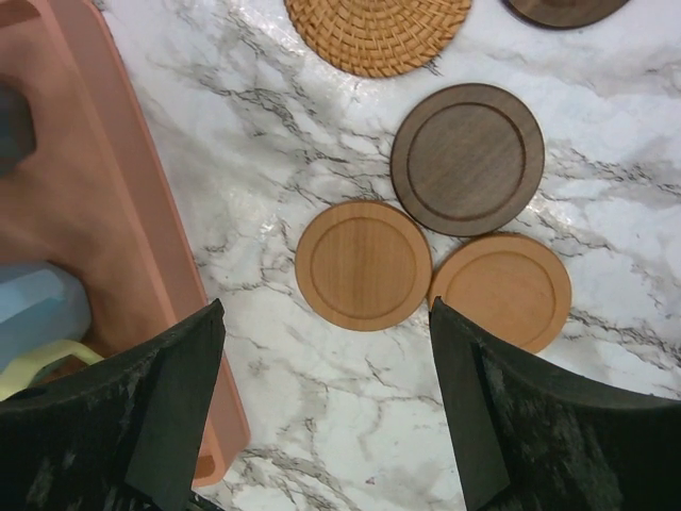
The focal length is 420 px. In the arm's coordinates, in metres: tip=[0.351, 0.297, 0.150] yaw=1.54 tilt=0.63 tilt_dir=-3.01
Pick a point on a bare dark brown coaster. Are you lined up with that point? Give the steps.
Bare dark brown coaster: at (466, 160)
Where the gripper would land if lowered straight down: (356, 240)
Offset right in the image ≈ 0.065 m
Offset up in the image ≈ 0.050 m
Image right, in the arm's axes = (cos(yaw), sin(yaw)) = (cos(1.54), sin(1.54)) = (0.031, 1.000)
Image up, in the arm's axes = (-sin(yaw), cos(yaw)) = (-1.000, 0.031)
Move = offset right × image right + offset up × image up = 0.065 × (0.031, 1.000) + 0.050 × (-1.000, 0.031) = (-0.048, 0.067) m
Goal = tip + move = (0.351, 0.297) + (-0.048, 0.067) = (0.303, 0.364) m
Length of the move = √((-0.048)² + 0.067²) = 0.082 m
Lined up (within 0.02 m)? 0.082 ≥ 0.02, so no
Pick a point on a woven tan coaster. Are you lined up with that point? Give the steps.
Woven tan coaster: at (367, 37)
Where the gripper would land if lowered straight down: (356, 240)
Offset right in the image ≈ 0.006 m
Offset up in the image ≈ 0.119 m
Image right, in the arm's axes = (cos(yaw), sin(yaw)) = (cos(1.54), sin(1.54)) = (0.031, 1.000)
Image up, in the arm's axes = (-sin(yaw), cos(yaw)) = (-1.000, 0.031)
Move = offset right × image right + offset up × image up = 0.006 × (0.031, 1.000) + 0.119 × (-1.000, 0.031) = (-0.119, 0.010) m
Goal = tip + move = (0.351, 0.297) + (-0.119, 0.010) = (0.232, 0.307) m
Length of the move = √((-0.119)² + 0.010²) = 0.119 m
Lined up (within 0.02 m)? 0.119 ≥ 0.02, so no
